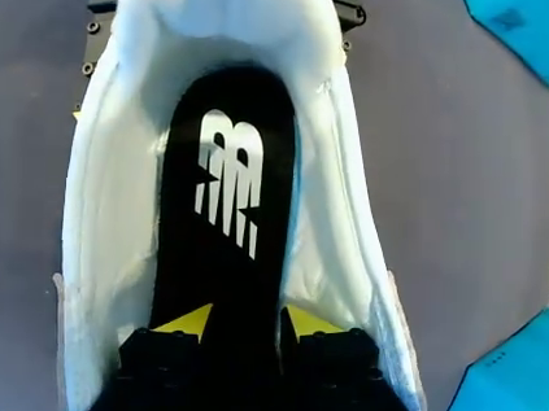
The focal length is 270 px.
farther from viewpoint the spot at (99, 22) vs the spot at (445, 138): spot at (445, 138)
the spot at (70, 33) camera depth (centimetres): 11.6
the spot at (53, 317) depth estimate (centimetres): 12.4
